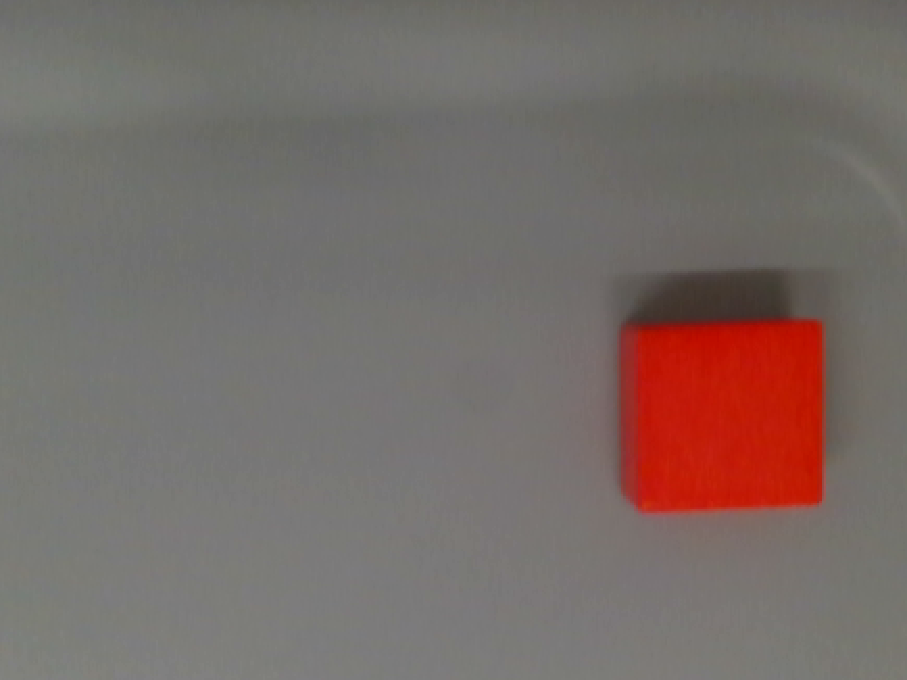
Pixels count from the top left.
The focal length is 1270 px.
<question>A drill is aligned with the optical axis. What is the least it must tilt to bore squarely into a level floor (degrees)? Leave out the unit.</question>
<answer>4</answer>
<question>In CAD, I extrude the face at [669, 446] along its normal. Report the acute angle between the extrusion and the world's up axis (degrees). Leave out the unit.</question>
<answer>4</answer>
